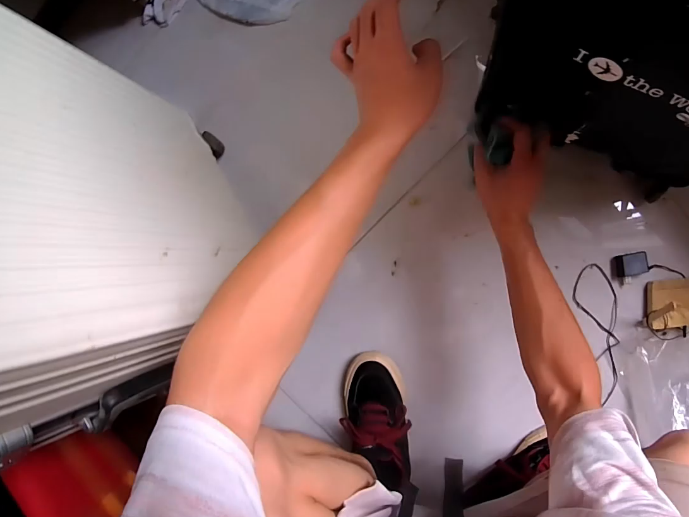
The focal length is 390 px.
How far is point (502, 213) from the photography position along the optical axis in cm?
44.5

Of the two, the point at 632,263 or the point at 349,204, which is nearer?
the point at 349,204

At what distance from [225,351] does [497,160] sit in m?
0.35

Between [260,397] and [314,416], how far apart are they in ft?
1.62

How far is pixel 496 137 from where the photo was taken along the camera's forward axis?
402 mm

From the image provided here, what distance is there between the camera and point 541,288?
402 mm

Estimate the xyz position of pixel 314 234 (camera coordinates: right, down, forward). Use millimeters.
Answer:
(-21, -16, 272)

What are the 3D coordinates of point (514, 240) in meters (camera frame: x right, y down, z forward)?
(0.203, -0.022, 0.432)

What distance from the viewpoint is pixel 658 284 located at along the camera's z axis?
53.9 centimetres

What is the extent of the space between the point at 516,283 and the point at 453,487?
358 mm

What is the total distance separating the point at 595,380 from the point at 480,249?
0.33m

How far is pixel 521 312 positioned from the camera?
0.42 metres

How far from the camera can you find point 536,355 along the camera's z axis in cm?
39.3

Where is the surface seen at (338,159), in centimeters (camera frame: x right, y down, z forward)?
(-0.6, -7.5, 29.3)

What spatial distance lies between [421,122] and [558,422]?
1.105 feet

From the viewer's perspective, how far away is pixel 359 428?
0.61 metres

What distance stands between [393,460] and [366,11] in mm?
608

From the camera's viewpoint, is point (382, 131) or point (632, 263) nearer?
point (382, 131)

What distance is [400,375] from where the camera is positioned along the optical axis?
2.136 ft

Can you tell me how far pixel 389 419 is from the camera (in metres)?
0.60
